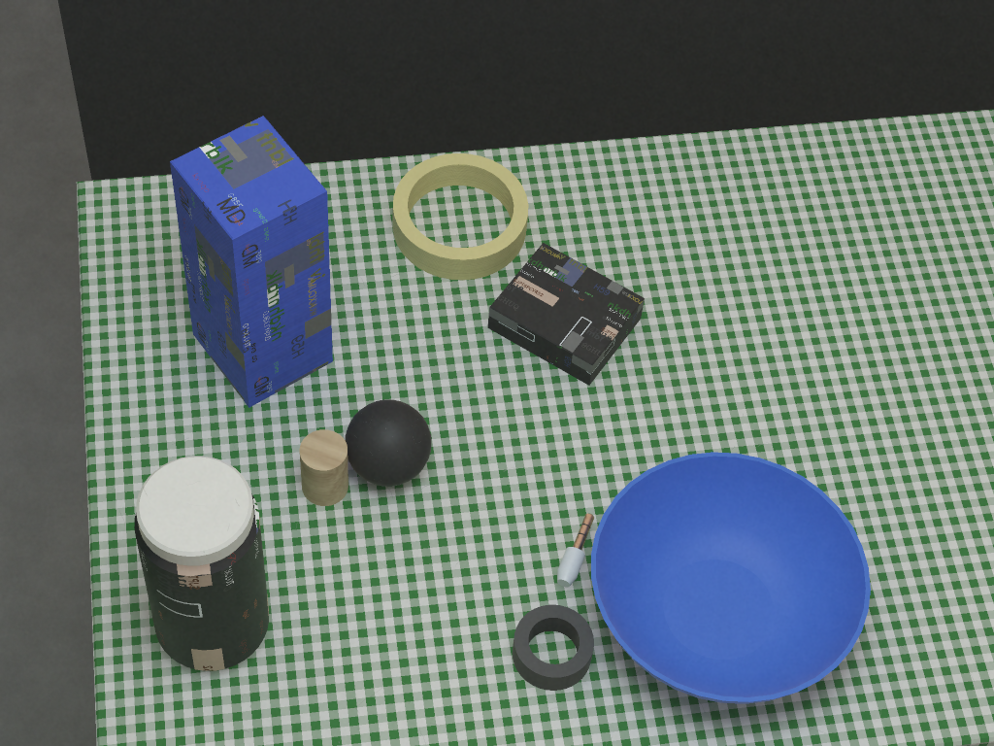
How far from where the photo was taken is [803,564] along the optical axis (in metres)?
1.265

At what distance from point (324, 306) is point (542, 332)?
15.4 centimetres

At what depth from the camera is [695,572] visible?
127.2 cm

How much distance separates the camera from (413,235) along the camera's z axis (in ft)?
4.553

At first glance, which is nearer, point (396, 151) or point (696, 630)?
point (696, 630)

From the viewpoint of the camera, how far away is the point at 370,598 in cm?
125.4

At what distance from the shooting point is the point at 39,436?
2330 millimetres

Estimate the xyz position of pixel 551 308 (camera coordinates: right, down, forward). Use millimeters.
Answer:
(38, -45, 1356)

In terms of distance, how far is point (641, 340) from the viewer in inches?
54.21

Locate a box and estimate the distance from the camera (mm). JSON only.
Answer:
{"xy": [255, 258], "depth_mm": 1204}

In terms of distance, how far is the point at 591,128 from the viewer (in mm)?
1766

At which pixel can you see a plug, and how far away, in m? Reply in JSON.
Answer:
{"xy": [574, 555], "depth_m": 1.264}

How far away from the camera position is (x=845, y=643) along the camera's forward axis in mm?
1200

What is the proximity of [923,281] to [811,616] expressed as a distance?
0.981ft

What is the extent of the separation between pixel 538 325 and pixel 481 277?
7.5 cm

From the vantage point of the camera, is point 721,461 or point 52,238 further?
point 52,238

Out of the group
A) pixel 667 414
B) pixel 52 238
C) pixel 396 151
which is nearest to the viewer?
pixel 667 414

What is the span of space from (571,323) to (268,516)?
0.246m

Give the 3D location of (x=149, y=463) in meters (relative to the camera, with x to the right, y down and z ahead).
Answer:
(-0.230, 0.060, 1.301)
